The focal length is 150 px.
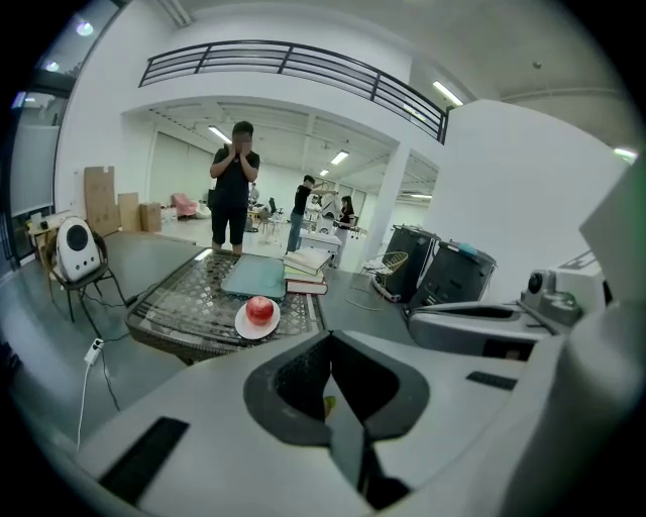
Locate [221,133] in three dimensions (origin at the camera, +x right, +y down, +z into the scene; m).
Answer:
(-2.413, -2.919, 2.551)

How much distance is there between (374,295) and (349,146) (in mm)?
3361

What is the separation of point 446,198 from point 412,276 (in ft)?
4.928

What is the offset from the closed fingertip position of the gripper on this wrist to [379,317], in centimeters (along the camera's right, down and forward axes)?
(61.3, 62.7, 152.8)

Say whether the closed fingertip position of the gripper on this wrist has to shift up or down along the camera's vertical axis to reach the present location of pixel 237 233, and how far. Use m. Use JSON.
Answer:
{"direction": "up", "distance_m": 0.316}

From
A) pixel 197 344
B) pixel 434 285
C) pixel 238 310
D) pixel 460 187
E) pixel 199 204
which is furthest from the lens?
pixel 199 204

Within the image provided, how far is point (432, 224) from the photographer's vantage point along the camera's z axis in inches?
90.85

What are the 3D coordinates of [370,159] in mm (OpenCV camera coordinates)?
(1212, -2638, 3526)

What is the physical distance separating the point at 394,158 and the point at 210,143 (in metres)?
5.499

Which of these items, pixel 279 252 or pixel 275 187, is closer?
pixel 279 252

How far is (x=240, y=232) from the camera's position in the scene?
149.3 cm

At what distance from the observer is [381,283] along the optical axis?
229.6 centimetres

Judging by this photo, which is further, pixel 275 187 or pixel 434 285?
pixel 275 187

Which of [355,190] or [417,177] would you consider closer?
[417,177]

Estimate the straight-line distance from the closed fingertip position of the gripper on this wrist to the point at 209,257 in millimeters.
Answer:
817

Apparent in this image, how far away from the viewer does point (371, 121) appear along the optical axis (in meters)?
1.812

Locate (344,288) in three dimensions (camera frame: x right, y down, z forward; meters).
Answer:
(0.278, 0.421, 2.123)

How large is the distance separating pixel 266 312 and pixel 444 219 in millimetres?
2807

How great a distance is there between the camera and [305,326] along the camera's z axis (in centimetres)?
46.5

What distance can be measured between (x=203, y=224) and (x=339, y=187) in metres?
4.756

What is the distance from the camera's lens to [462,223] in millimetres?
1749

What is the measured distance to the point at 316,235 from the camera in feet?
7.806

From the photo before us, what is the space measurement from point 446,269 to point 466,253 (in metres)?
0.269

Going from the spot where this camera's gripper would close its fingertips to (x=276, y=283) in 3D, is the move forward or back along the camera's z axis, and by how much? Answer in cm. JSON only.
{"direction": "forward", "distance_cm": 50.4}

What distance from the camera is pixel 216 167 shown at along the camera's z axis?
1.105 metres

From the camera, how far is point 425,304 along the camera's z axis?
57.65 inches

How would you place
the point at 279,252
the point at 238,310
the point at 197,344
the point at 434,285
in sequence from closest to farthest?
the point at 197,344 < the point at 238,310 < the point at 434,285 < the point at 279,252
